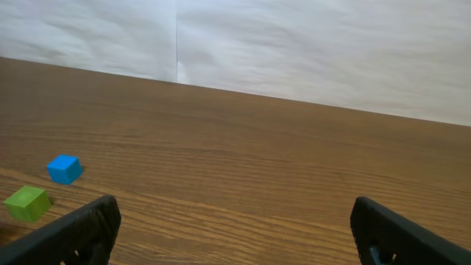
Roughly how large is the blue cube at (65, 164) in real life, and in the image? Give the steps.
True size ≈ 4.0 cm
Opposite edges: (65, 154), (65, 184)
Size in the image = 184 − 154 = 30 px
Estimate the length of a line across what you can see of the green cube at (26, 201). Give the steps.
True size ≈ 4.0 cm
Opposite edges: (18, 189), (39, 218)
Size in the image = √((39 − 18)² + (218 − 189)²) = 36 px
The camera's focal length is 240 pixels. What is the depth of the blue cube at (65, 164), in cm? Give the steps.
Depth = focal length × true size / size in the image = 240 × 4.0 / 30 = 32.0 cm
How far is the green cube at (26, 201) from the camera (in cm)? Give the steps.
Depth = focal length × true size / size in the image = 240 × 4.0 / 36 = 26.7 cm
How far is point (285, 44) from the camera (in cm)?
55.7
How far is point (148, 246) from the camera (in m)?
0.26
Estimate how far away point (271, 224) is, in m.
0.30
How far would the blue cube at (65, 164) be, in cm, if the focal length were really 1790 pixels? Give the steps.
Depth = focal length × true size / size in the image = 1790 × 4.0 / 30 = 238.7 cm
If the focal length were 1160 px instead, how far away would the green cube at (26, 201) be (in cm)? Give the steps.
Depth = focal length × true size / size in the image = 1160 × 4.0 / 36 = 128.9 cm
